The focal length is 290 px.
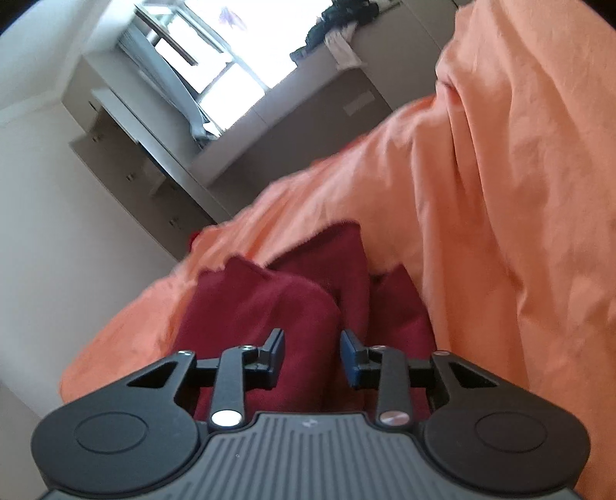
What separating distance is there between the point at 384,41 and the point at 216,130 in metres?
1.488

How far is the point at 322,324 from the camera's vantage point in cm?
17.2

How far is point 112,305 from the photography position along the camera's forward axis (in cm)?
162.1

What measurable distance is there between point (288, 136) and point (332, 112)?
41.0cm

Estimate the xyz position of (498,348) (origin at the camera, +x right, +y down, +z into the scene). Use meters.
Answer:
(0.114, 0.048, 0.143)

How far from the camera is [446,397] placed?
65 mm

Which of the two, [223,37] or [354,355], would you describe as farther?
[223,37]

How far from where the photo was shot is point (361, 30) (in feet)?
3.718

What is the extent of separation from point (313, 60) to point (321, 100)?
599 millimetres

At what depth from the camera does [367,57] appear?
124.0 cm

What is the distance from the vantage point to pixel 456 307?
0.173 m

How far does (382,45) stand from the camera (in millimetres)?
1175

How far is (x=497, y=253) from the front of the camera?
17.5 centimetres

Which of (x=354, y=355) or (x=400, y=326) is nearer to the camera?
(x=354, y=355)

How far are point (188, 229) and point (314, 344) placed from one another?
8.097ft

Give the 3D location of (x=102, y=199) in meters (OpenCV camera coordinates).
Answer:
(-1.649, -0.552, 1.761)

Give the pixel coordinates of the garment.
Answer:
(261,307)

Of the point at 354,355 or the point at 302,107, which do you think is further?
the point at 302,107
